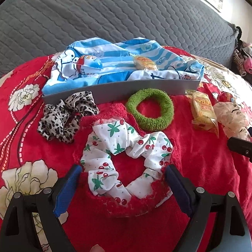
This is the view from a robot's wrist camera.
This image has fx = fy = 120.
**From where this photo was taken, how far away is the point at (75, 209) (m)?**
About 0.091 m

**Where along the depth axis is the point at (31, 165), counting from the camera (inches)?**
About 4.5 in

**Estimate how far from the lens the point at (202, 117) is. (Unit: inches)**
About 5.9 in

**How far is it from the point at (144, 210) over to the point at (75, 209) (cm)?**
About 6.8 cm

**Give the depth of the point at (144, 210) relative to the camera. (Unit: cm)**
About 8.4 cm

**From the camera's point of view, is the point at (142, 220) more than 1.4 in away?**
Yes

